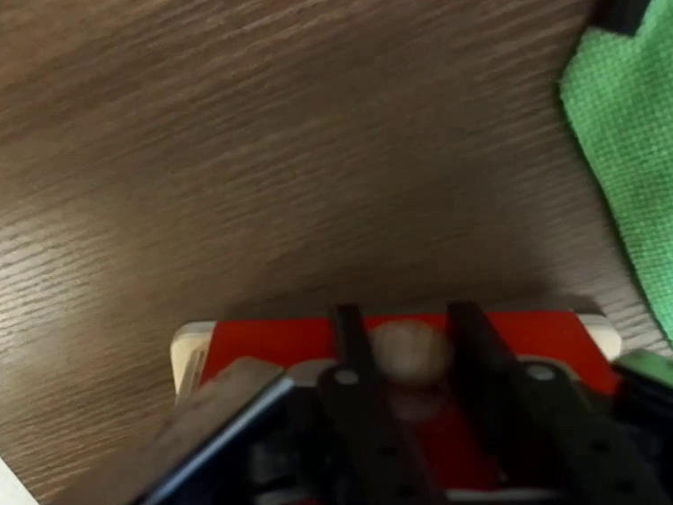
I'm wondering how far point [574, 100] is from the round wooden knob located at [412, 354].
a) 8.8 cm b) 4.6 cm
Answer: a
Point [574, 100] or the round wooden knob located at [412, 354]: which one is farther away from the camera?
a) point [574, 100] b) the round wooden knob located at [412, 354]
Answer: a
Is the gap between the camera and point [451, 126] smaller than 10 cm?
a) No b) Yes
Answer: a
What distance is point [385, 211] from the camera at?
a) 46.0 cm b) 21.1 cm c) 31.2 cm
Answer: b
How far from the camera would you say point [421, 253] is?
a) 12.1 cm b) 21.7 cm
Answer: b
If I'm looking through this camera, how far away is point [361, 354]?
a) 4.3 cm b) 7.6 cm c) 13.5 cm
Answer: c
